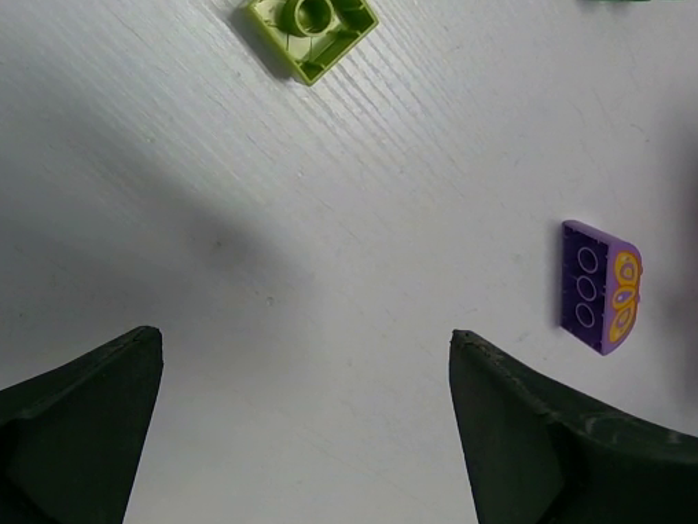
Once the image is turned upside down by a half-turn rotation, is the purple brick located at (602,268) on the right or left of the yellow-green lego located at (312,13)? -> Left.
Which sits closer to the frame's left border: the purple brick located at (602,268) or the yellow-green lego located at (312,13)? -> The yellow-green lego.
Plotting raw top-origin pixel (x, y) centers on a standard y-up chart, which point sits nearer the chart's bottom, the yellow-green lego located at (312,13) or the purple brick located at (602,268)? -> The yellow-green lego.
